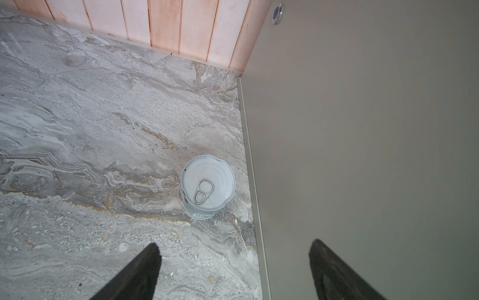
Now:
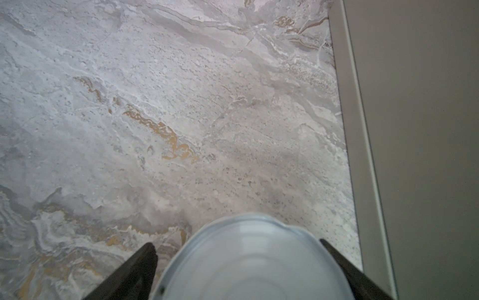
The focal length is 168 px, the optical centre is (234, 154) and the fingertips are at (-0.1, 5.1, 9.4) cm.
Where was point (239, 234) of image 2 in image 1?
[204, 161]
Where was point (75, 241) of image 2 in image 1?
[126, 182]
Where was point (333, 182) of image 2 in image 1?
[238, 157]
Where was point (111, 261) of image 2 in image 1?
[144, 189]
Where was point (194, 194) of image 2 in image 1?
[178, 163]
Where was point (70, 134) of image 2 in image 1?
[115, 138]
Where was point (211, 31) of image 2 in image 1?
[180, 91]
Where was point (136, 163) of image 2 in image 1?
[149, 151]
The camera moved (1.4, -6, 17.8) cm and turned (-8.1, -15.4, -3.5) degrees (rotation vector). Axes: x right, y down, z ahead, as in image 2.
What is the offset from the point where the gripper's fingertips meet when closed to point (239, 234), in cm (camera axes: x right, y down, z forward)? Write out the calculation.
Same point in image 1: (204, 161)
Lens distortion: small
Without the rotation = (204, 161) rotated by (8.1, 15.4, 3.5) degrees = (250, 137)
Shift in y = 137 − 234 = -97 px
Pixels from centre = 137 − 154 = -17 px
Depth = (focal length × move down − pixels from centre × move ahead) ÷ shift = (168 × (-6) − (-17) × 17.8) ÷ (-97) = (-1008 − (-302.6)) ÷ (-97) = -705.4 ÷ (-97) = 7.3 cm
Right of the camera ≈ 0.2 cm
Down from the camera ≈ 3.2 cm
Offset = (right, down, depth) − fingertips = (0.2, 3.2, 7.3) − (-0.1, 5.1, 9.4) = (0.3, -1.9, -2.1) cm
Is that point where the fingertips would close? no
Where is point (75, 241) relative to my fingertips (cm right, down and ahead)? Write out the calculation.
Same point in image 1: (126, 182)
Lens distortion: small
Without the rotation = (126, 182) rotated by (8.1, 15.4, 3.5) degrees = (182, 152)
Shift in x = 182 − 75 = 107 px
Pixels from centre = 182 − 234 = -52 px
Depth = (focal length × move right − pixels from centre × move ahead) ÷ shift = (168 × 1.4 − (-52) × 17.8) ÷ 107 = (235.2 − (-925.6)) ÷ 107 = 1160.8 ÷ 107 = 10.8 cm
Right of the camera ≈ -10.3 cm
Down from the camera ≈ 5.2 cm
Offset = (right, down, depth) − fingertips = (-10.3, 5.2, 10.8) − (-0.1, 5.1, 9.4) = (-10.2, 0.1, 1.4) cm
Is that point where the fingertips would close? no
